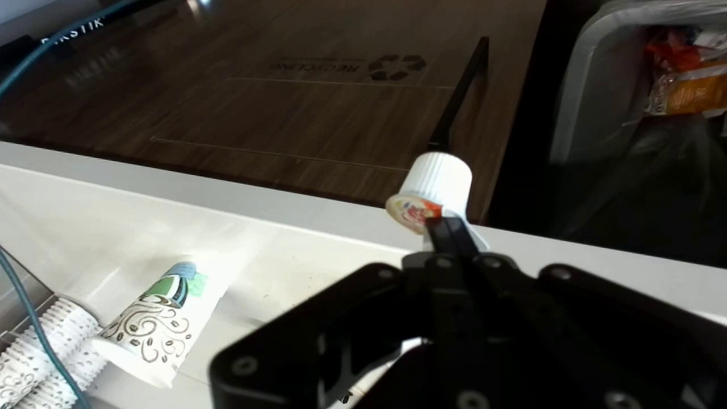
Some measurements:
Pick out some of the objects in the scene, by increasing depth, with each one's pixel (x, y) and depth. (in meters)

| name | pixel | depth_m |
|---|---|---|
| stack of paper cups | [150, 339] | 0.380 |
| gray trash bin | [605, 90] | 0.521 |
| orange snack wrapper | [705, 88] | 0.589 |
| stack of paper cups | [24, 364] | 0.712 |

